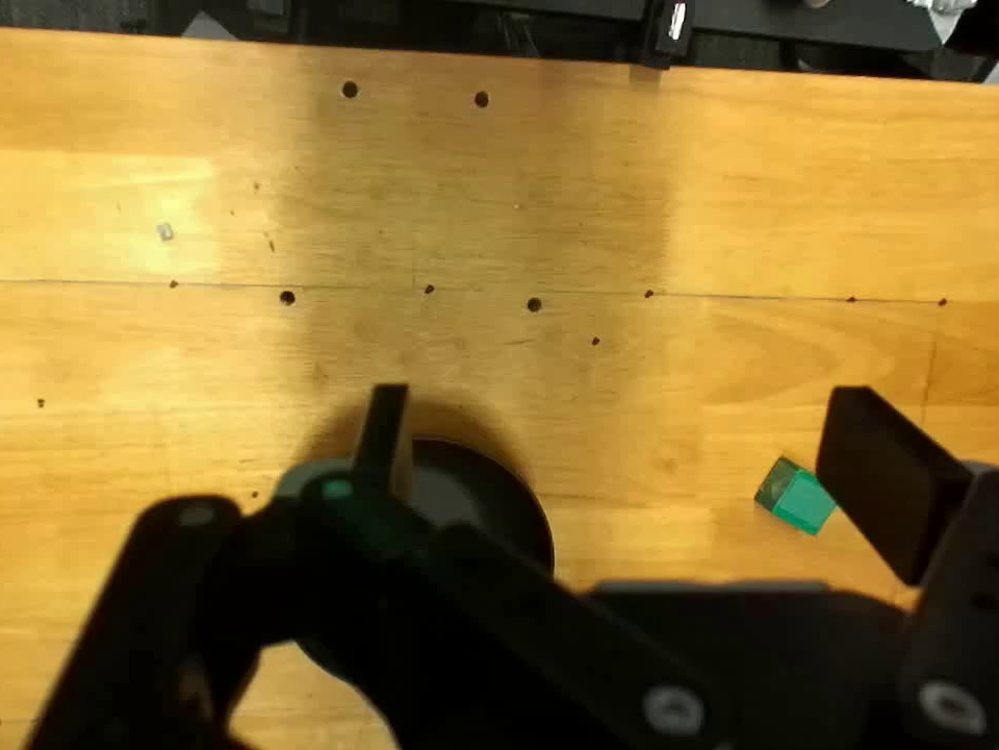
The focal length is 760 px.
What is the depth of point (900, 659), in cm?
7.4
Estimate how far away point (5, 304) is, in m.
0.47
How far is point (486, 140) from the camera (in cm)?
48.3
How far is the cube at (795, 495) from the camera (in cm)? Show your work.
Actual span ≈ 5.0 cm
Edge pixels: (766, 477), (829, 517)
Apparent span = √((829 − 766)² + (517 − 477)²) = 75 px
Distance from the camera = focal length × actual span ÷ apparent span = 760 × 5.0 ÷ 75 = 50.7 cm
